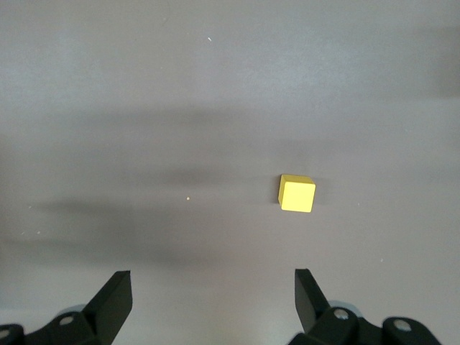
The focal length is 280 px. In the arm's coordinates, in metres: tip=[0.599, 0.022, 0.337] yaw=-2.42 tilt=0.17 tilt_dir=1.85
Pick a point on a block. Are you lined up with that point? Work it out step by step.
Block: pixel (297, 194)
Spot straight below the gripper: (237, 156)
Error right in the picture ~ 0.101 m
Error up in the picture ~ -0.054 m
Picture right, in the arm's axes = (cos(yaw), sin(yaw)) = (cos(-2.42), sin(-2.42)) = (-0.751, -0.661)
Picture up, in the arm's axes = (-sin(yaw), cos(yaw)) = (0.661, -0.751)
Move = error right * picture right + error up * picture up = 0.101 * (-0.751, -0.661) + (-0.054) * (0.661, -0.751) = (-0.112, -0.026) m
Goal = tip + move = (0.599, 0.022) + (-0.112, -0.026) = (0.487, -0.004) m
Distance to move = sqrt((-0.112)**2 + (-0.026)**2) = 0.115 m
Lined up (within 0.02 m)? 0.115 >= 0.02, so no
